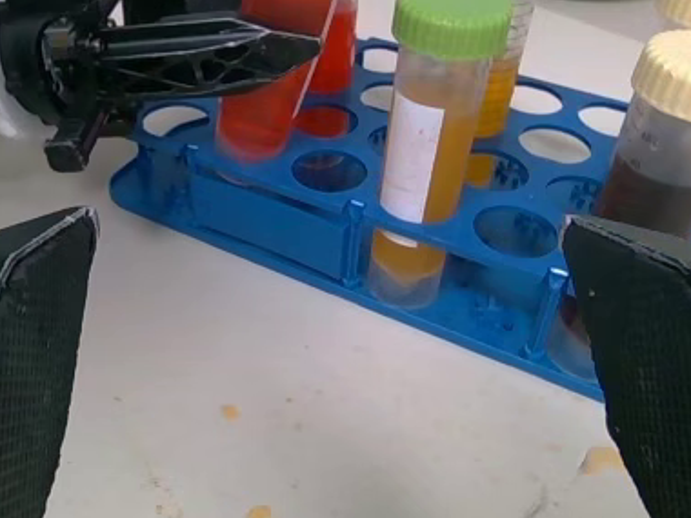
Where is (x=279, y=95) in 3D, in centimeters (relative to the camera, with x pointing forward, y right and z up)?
(25.3, -2.4, 5.8)

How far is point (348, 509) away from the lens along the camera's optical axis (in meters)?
0.217

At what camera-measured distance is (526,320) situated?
0.271 m

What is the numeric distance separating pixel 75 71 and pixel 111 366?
0.101m

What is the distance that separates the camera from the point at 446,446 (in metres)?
0.238

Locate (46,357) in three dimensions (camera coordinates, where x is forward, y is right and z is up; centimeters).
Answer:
(7.8, -3.4, -1.1)

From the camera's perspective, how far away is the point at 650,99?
198mm

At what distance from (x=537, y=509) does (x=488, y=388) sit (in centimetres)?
4.5

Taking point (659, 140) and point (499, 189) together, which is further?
point (499, 189)

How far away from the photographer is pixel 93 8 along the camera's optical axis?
222 millimetres

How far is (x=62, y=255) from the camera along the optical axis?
0.084 m

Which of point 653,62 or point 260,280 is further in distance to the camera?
point 260,280

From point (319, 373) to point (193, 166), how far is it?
0.302 feet

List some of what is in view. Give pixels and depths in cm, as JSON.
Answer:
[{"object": "red test tube", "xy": [300, 8], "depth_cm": 23.4}, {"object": "blue rack", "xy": [506, 293], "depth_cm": 27.8}]

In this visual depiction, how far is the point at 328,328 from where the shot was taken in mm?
271

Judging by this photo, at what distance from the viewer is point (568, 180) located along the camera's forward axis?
282mm

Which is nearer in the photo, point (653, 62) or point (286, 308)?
point (653, 62)

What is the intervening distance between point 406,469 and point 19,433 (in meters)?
0.173
